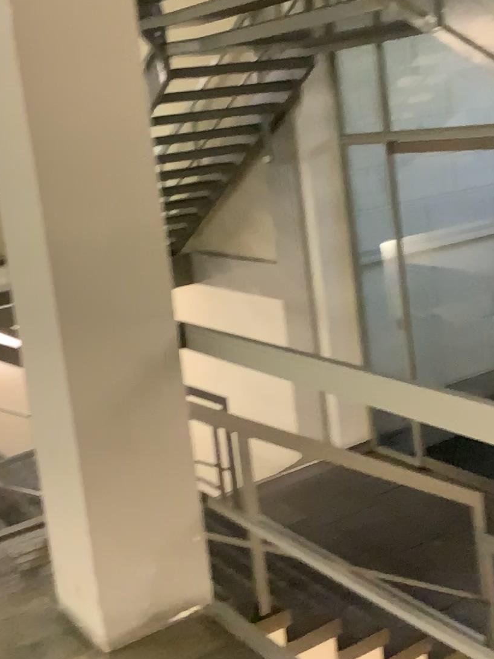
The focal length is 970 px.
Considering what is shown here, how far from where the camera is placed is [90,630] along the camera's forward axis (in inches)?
117

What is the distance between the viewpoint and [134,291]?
9.37 feet

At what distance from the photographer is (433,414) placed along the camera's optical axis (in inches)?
76.2

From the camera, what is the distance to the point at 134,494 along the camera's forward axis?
295cm

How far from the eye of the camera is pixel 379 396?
2.13 meters

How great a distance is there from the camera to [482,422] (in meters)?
1.85

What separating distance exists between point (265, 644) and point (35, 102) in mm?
1655

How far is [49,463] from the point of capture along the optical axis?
2918 millimetres

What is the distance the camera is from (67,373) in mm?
2773

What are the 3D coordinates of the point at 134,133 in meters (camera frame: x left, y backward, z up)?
(0.32, -2.75, 0.56)

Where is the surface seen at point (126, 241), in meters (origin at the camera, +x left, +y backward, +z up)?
(0.35, -2.81, 0.25)

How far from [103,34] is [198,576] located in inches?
66.5

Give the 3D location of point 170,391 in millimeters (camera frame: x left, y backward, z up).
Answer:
(231, -2998, -187)

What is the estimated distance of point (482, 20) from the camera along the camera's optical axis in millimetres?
4333
